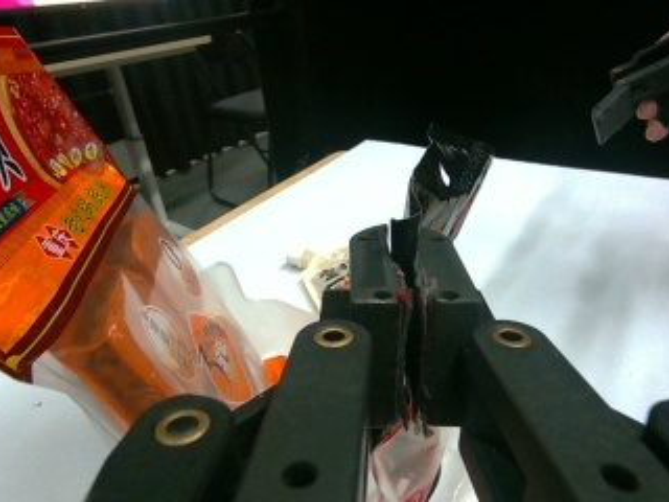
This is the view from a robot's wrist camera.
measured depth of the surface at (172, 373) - 17.2 cm
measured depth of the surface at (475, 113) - 125.7 cm
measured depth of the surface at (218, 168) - 247.8 cm
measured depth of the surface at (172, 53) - 129.3 cm
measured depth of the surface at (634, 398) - 29.4 cm
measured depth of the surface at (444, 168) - 12.6 cm
